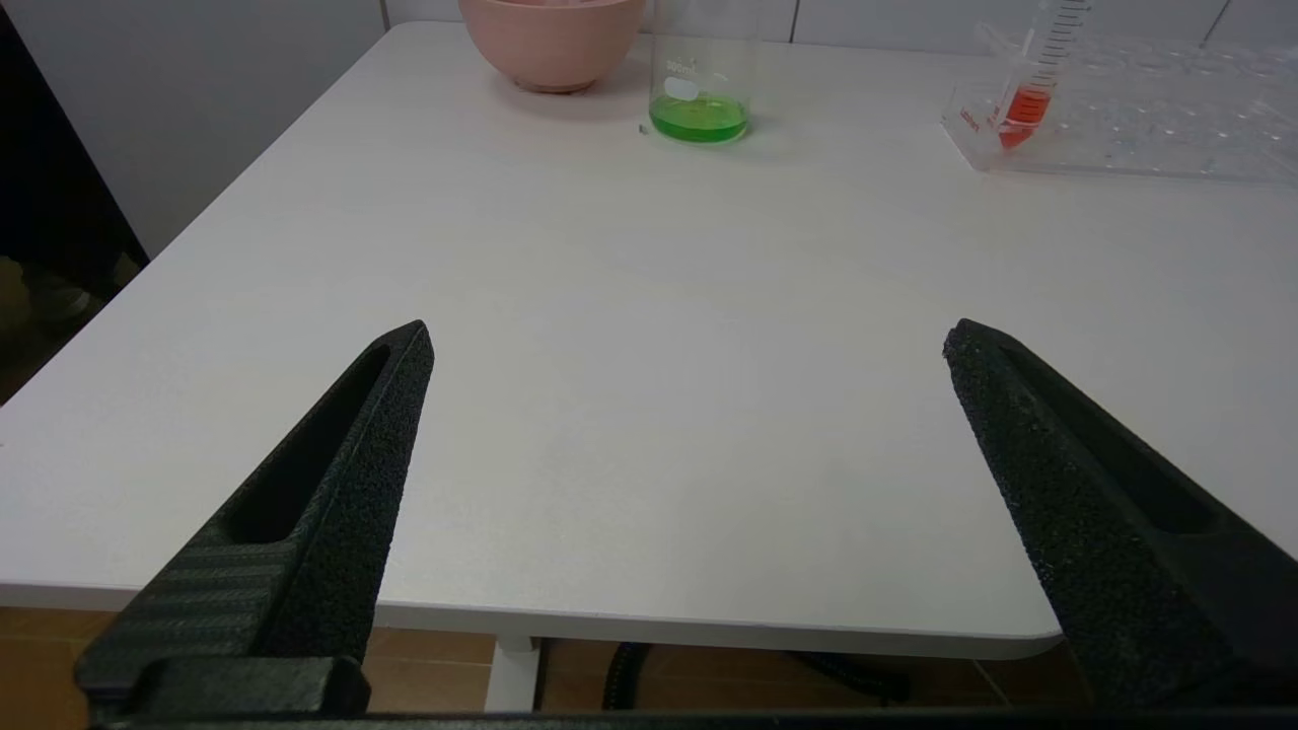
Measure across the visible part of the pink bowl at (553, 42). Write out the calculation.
Physical span ≈ 11.9 cm
Edge pixels: (476, 47), (631, 47)
Span in the image = 631 - 476 = 155 px
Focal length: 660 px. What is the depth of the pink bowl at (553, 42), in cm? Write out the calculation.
Distance from the camera = focal length × physical span / span in the image = 660 × 11.9 / 155 = 50.7 cm
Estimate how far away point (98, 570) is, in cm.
22.2
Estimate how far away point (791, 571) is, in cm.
23.3
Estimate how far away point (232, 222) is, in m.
0.377
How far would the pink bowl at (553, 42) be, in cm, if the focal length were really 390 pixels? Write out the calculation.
Distance from the camera = focal length × physical span / span in the image = 390 × 11.9 / 155 = 29.9 cm
